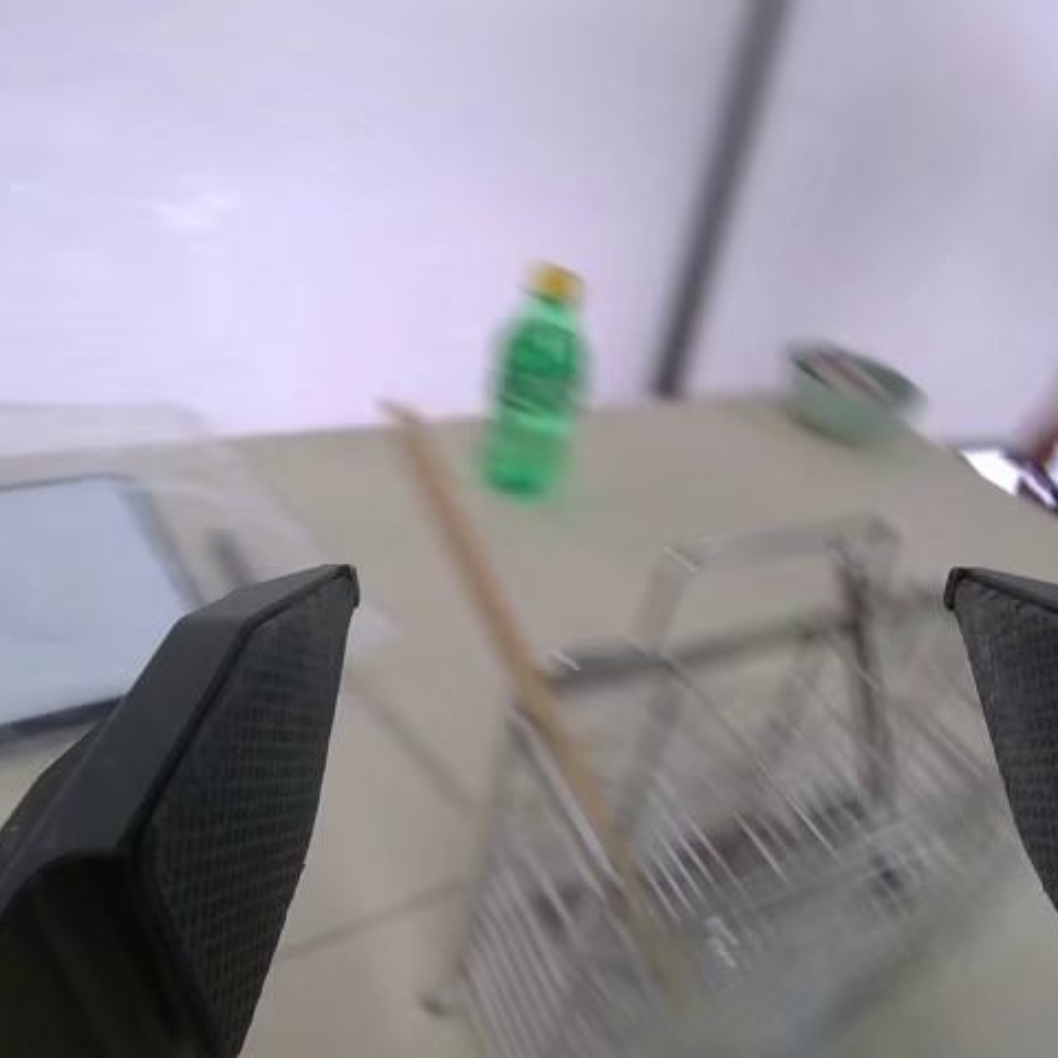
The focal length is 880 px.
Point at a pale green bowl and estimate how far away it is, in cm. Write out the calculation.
Position in the image: (856, 391)
Endpoints: (790, 376), (910, 420)
Size in pixels = sqrt((910 - 790)^2 + (420 - 376)^2) = 128 px
Actual size: about 12.9 cm
Distance = focal length * actual size / size in pixels = 880 * 12.9 / 128 = 88.7 cm
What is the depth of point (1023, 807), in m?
0.088
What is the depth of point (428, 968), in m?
0.316
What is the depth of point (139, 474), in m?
0.540
